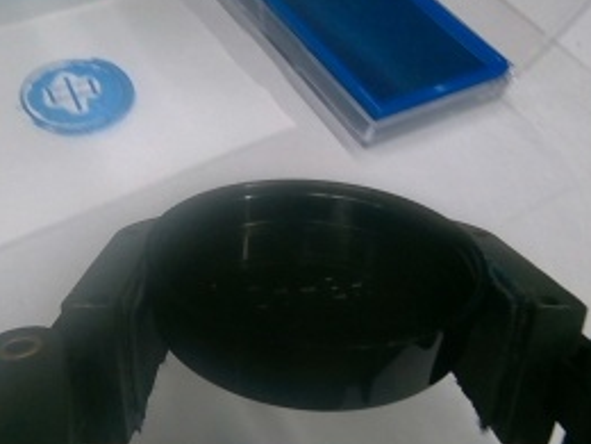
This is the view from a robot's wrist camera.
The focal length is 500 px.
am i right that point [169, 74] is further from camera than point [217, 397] yes
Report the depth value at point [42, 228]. 6.0 inches
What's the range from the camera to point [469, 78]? 8.9 inches
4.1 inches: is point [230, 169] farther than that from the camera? yes
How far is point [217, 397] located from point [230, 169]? 3.3 inches
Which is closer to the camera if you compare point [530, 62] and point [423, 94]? point [423, 94]
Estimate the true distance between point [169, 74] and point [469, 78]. 5.1 inches
